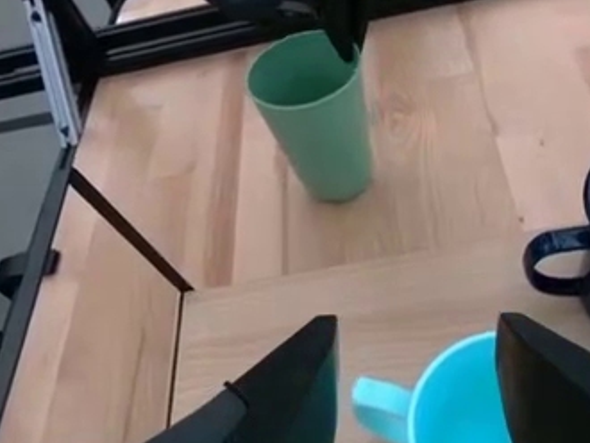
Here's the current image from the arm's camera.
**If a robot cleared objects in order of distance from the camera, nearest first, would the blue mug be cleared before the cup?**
yes

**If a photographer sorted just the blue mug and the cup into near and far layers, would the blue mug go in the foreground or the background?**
the foreground

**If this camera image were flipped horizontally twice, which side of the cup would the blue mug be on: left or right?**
right

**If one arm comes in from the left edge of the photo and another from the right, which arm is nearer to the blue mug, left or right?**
right

